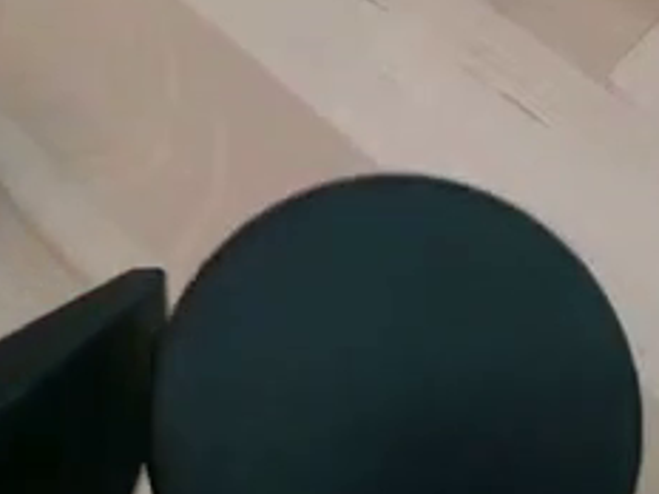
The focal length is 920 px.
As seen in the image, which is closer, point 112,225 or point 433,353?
point 433,353

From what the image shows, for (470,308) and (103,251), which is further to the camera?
(103,251)

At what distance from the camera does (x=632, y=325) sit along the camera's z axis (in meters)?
0.184

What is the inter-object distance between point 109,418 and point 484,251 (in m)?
0.039

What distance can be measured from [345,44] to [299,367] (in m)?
0.142

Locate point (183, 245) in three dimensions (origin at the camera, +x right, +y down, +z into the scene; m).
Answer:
(-0.031, -0.001, 0.202)

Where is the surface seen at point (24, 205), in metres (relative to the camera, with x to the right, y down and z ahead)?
(-0.068, -0.010, 0.210)

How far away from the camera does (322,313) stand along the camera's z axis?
85 millimetres

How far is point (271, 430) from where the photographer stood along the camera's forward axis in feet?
0.270

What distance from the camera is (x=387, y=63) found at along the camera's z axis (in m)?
0.210

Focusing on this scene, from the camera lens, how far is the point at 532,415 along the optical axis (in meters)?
0.083

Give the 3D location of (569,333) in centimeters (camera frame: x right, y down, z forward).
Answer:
(2.2, 0.8, 8.4)

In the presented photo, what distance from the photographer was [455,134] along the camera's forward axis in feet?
0.664

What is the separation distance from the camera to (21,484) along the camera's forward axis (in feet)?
0.248

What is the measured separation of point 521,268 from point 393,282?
0.012 meters

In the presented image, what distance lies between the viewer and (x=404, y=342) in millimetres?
85

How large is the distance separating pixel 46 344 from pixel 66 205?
12.8cm

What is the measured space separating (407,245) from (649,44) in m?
0.141

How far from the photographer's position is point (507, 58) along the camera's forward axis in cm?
20.7

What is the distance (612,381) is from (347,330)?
24mm

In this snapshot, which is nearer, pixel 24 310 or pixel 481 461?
pixel 481 461
